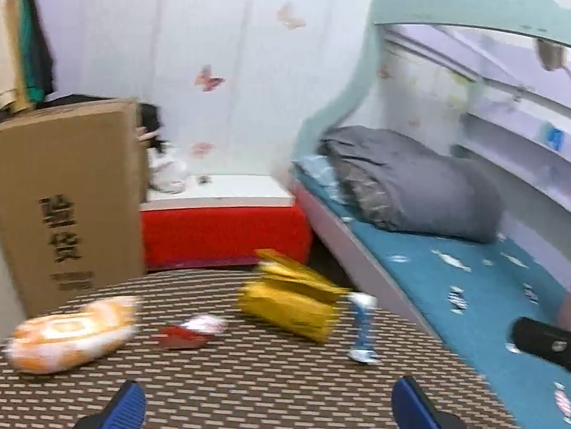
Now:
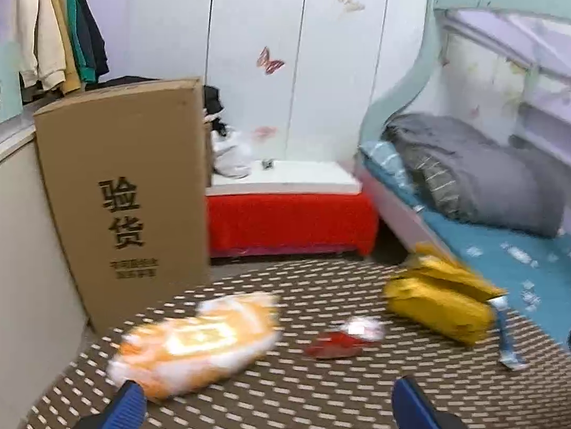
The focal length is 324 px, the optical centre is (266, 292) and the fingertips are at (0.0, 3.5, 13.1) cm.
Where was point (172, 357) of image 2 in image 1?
[47, 340]
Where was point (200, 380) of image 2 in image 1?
[69, 360]
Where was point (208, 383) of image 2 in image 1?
[78, 364]
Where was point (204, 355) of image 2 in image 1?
[69, 340]
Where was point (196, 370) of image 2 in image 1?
[65, 352]
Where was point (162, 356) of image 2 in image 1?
[40, 339]
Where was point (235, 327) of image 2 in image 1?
[96, 321]
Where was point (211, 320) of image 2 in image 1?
[79, 315]
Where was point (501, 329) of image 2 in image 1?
[362, 327]
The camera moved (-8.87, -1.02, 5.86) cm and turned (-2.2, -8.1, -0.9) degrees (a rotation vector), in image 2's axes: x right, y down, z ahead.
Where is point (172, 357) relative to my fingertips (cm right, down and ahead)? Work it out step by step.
Match in image 1: (47, 340)
Lens distortion: too large to triangulate
Depth ≈ 17.7 cm
Right of the camera ≈ -5.4 cm
Down from the camera ≈ 3.7 cm
Offset = (right, down, depth) − fingertips = (-5.4, 3.7, 17.7) − (0.0, 3.5, 13.1) = (-5.4, 0.2, 4.6) cm
Between the fingers? no
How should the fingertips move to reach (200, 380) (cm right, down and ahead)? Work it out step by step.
Match in image 1: (69, 360)
Lens distortion: too large to triangulate
Depth ≈ 19.2 cm
Right of the camera ≈ -4.1 cm
Down from the camera ≈ 5.4 cm
Offset = (right, down, depth) − fingertips = (-4.1, 5.4, 19.2) − (0.0, 3.5, 13.1) = (-4.1, 1.9, 6.1) cm
Between the fingers? no
